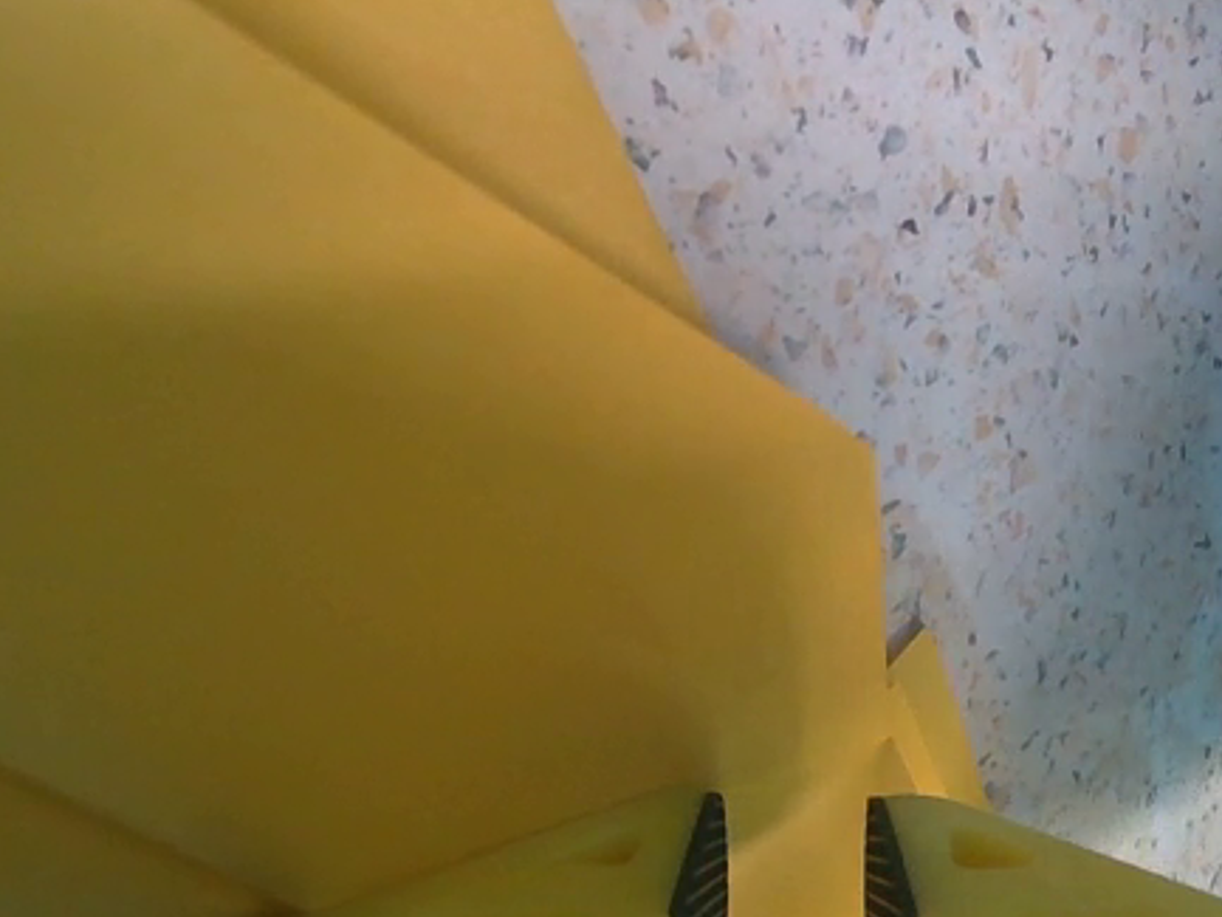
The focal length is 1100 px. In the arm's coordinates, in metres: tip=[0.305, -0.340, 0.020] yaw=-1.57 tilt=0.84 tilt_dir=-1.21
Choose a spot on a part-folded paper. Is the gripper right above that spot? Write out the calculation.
Part-folded paper: at (300, 416)
Where the gripper would land: (742, 816)
Gap right in the picture ≈ -0.035 m
Gap up in the picture ≈ 0.041 m
Picture right, in the arm's axes = (cos(yaw), sin(yaw)) = (cos(-1.57), sin(-1.57)) = (0.001, -1.000)
Picture up, in the arm's axes = (-sin(yaw), cos(yaw)) = (1.000, 0.001)
Move = gap right · picture right + gap up · picture up = -0.035 · (0.001, -1.000) + 0.041 · (1.000, 0.001) = (0.041, 0.035) m
Target = tip + move = (0.305, -0.340) + (0.041, 0.035) = (0.346, -0.305) m
Length of the move = √(0.041² + 0.035²) = 0.054 m
Lined up (within 0.02 m)? 0.054 ≥ 0.02, so no
